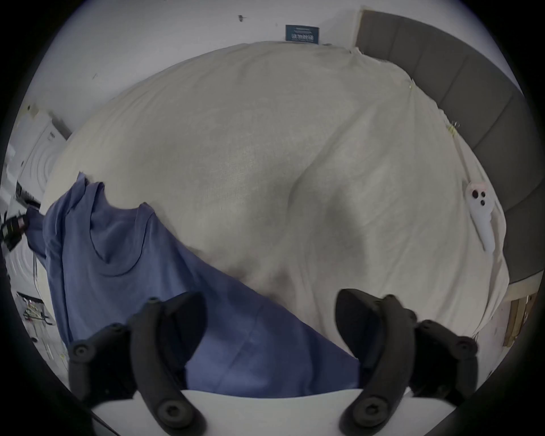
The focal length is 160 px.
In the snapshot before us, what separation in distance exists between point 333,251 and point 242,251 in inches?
3.16

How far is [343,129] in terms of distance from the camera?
0.18m

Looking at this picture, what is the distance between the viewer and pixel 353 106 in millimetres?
197

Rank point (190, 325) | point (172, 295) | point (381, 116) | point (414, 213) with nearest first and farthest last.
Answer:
1. point (190, 325)
2. point (172, 295)
3. point (414, 213)
4. point (381, 116)

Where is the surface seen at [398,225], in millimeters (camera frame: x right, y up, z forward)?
(131, -7, 136)

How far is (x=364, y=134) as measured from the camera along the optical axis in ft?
0.57

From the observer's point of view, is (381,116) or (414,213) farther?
(381,116)

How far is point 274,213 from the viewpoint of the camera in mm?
149

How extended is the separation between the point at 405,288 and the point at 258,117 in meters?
0.27

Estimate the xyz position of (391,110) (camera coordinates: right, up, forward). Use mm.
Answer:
(213, 195, 195)

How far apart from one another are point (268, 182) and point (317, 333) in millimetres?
147

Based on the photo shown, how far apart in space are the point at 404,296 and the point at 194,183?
25.1 cm

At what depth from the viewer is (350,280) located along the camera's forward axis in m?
0.12

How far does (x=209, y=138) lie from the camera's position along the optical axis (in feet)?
0.61

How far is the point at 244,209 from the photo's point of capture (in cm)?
15.1

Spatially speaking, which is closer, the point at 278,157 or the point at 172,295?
the point at 172,295

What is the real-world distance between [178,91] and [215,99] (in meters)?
0.15

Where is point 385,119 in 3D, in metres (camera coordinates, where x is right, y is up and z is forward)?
(0.179, 0.157, 0.185)

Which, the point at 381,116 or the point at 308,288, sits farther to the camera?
the point at 381,116

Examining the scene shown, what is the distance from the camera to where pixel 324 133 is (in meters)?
0.18

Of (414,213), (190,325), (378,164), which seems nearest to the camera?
(190,325)

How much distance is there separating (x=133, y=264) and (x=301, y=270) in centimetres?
18.3

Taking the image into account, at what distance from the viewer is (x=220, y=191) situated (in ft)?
0.52
